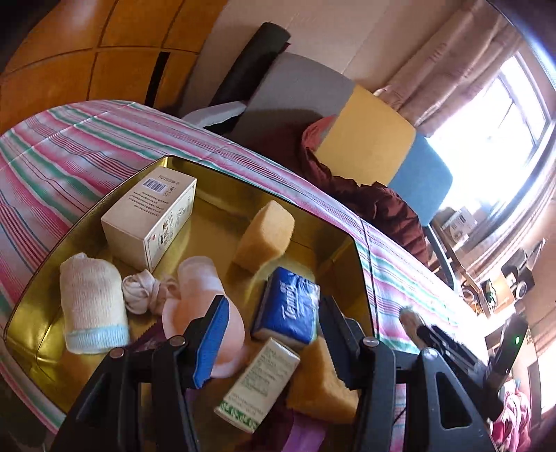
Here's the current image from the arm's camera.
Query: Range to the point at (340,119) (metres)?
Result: 0.802 meters
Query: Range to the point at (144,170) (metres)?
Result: 0.196 meters
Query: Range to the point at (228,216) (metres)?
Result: 0.276 meters
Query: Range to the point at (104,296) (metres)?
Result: 0.108 meters
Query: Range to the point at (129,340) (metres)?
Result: 0.113 meters
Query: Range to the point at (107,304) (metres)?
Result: 0.107 meters
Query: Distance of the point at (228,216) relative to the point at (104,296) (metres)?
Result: 0.190 meters
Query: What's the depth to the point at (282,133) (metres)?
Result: 0.740 meters
